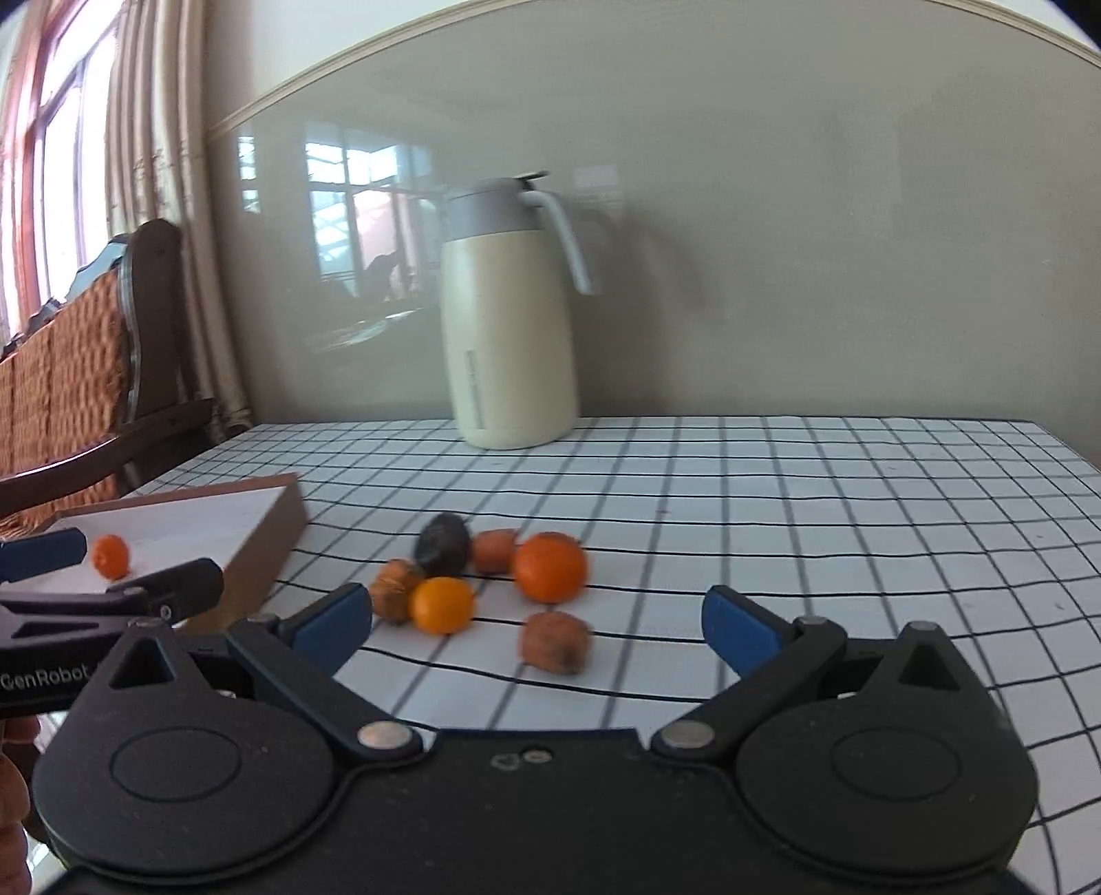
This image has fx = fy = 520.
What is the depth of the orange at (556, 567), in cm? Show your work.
True size ≈ 4.1 cm
Endpoints: (512, 567), (587, 567)
Size in pixels = 587 − 512 = 75 px
Distance from the camera = focal length × true size ÷ size in pixels = 520 × 4.1 ÷ 75 = 28.4 cm
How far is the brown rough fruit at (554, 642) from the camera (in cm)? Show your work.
True size ≈ 3.2 cm
Endpoints: (520, 638), (590, 647)
Size in pixels = √((590 − 520)² + (647 − 638)²) = 71 px
Distance from the camera = focal length × true size ÷ size in pixels = 520 × 3.2 ÷ 71 = 23.4 cm
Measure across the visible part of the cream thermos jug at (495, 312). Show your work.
True size ≈ 12.8 cm
Endpoints: (441, 315), (567, 309)
Size in pixels = √((567 − 441)² + (315 − 309)²) = 126 px
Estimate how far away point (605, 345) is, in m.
0.59
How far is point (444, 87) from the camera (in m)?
0.52
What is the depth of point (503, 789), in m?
0.05
